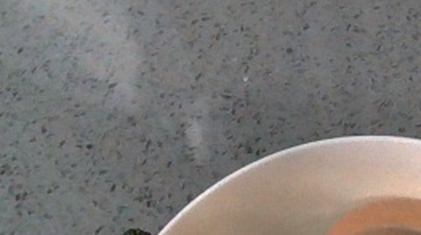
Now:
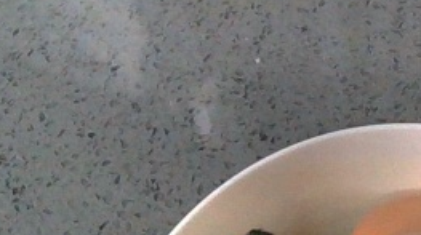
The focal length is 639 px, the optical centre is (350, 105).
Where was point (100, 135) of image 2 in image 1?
[97, 146]
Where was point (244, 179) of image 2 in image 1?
[228, 184]
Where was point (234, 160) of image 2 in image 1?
[221, 170]
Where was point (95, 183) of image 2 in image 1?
[92, 190]
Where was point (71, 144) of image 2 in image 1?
[70, 155]
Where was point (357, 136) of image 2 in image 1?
[331, 146]
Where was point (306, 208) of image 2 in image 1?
[284, 211]
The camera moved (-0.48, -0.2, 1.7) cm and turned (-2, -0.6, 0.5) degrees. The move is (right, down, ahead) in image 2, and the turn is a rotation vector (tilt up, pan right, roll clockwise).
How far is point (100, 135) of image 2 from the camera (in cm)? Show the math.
In image 1: (97, 146)
Lens distortion: small
With the camera's turn undone = (97, 146) rotated by (2, 0.6, -0.5) degrees = (105, 126)
Shift in y = 126 − 135 = -9 px, too small to triangulate
Depth ≈ 20.2 cm
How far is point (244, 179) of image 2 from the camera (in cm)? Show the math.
In image 1: (228, 184)
Lens distortion: small
With the camera's turn undone = (228, 184) rotated by (2, 0.6, -0.5) degrees = (236, 162)
Shift in y = 162 − 179 = -17 px
Pixels from centre = 162 − 105 = 57 px
Depth = (focal length × move down − pixels from centre × move ahead) ÷ shift = (639 × (-0.2) − 57 × 1.7) ÷ (-17) = (-127.8 − 96.9) ÷ (-17) = -224.7 ÷ (-17) = 13.2 cm
